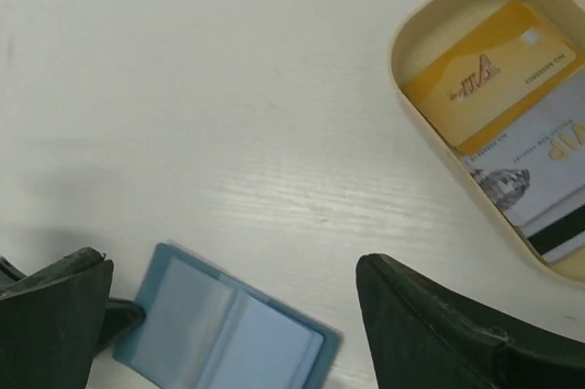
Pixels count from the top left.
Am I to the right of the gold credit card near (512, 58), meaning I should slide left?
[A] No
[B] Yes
[A]

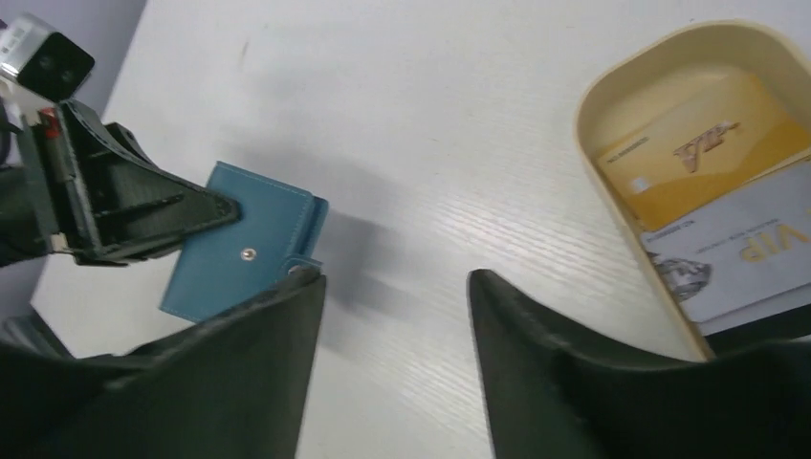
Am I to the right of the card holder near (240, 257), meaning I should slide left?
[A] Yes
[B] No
[A]

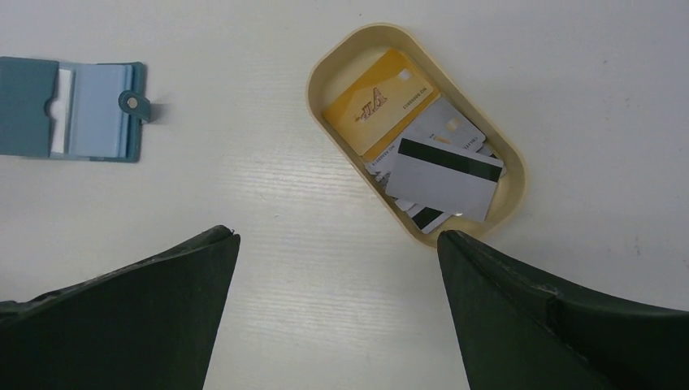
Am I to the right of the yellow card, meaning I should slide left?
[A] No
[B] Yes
[A]

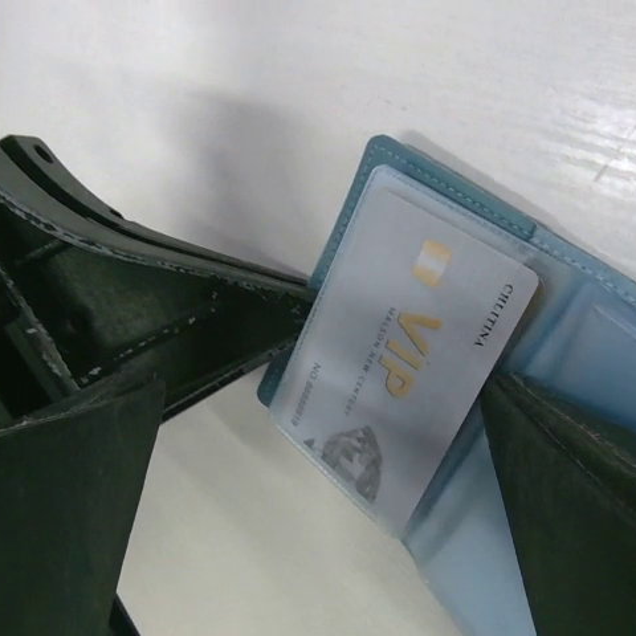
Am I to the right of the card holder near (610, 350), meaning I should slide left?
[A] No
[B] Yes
[A]

